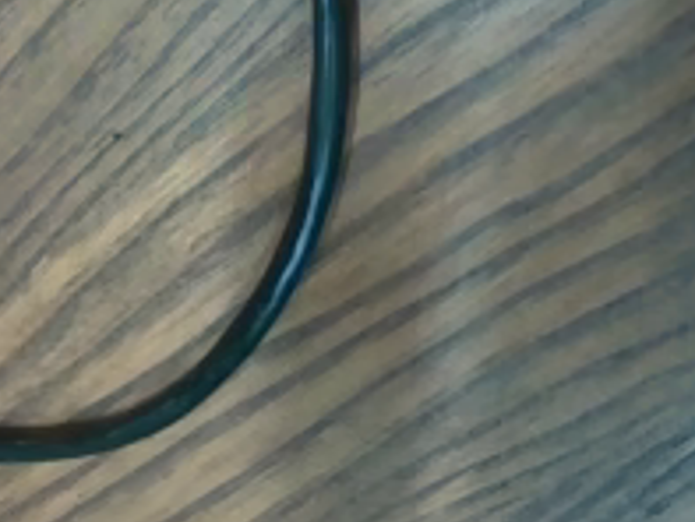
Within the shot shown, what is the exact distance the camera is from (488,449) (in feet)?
0.548

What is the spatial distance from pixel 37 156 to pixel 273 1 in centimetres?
4.7

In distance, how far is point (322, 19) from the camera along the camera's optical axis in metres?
0.151

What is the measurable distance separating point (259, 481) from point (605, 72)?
0.084m

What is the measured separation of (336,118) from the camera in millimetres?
155

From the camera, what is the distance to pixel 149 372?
0.182m

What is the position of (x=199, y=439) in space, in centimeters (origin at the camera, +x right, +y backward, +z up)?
(-2.3, -18.4, -2.7)

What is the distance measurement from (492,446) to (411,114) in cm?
5.0

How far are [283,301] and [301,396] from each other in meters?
0.016

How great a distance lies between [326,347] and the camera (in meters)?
0.170

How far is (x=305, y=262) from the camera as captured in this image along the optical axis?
16.5 cm

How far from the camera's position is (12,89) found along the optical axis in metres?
0.174

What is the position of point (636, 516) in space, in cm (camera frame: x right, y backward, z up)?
(4.1, -16.3, -3.6)

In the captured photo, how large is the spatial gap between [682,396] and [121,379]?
3.38 inches

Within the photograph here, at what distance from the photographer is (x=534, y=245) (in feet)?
0.506

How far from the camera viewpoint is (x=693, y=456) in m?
0.157

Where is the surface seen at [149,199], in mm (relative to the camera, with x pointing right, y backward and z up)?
(-29, -172, 10)
